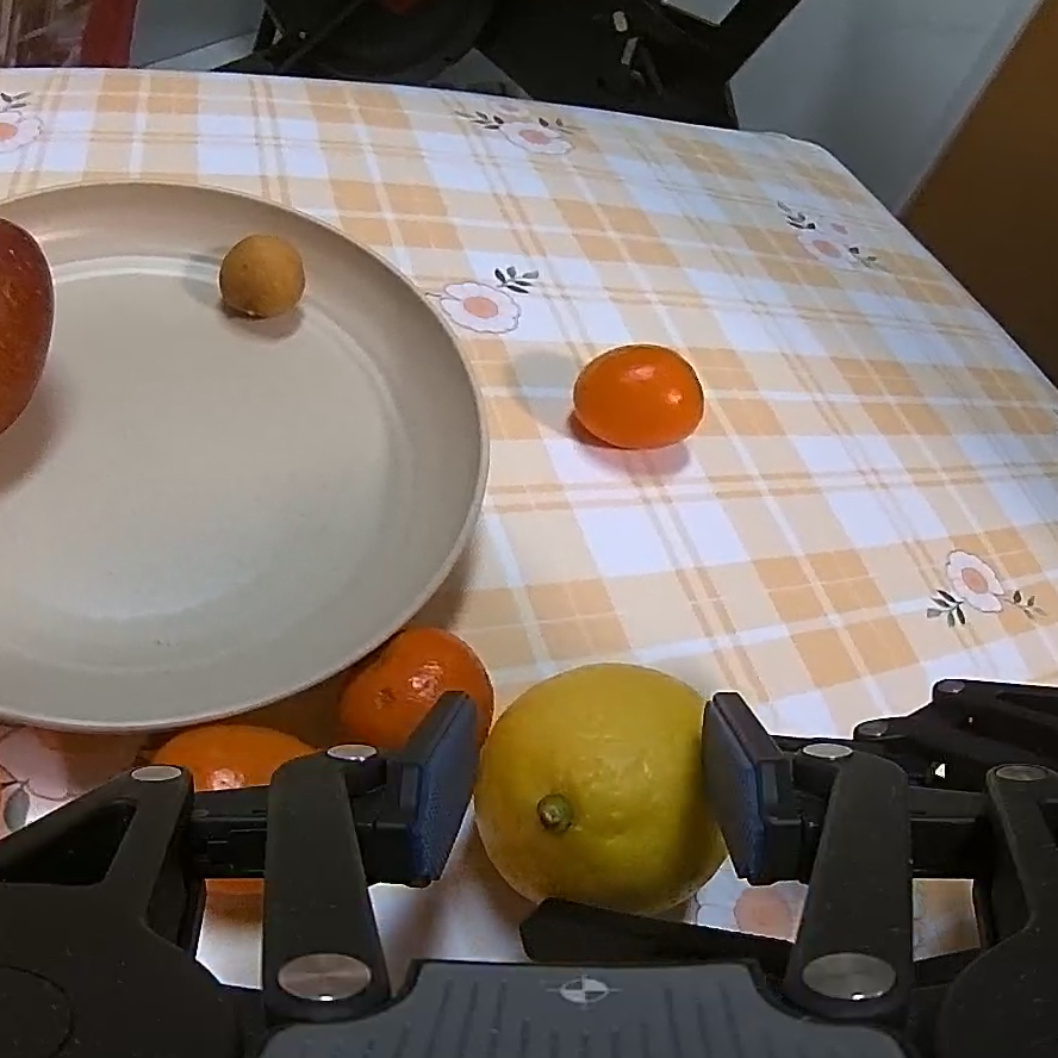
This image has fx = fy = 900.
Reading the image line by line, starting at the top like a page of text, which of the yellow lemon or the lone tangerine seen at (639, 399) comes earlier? The lone tangerine.
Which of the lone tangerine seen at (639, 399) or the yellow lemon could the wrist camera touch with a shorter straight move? The yellow lemon.
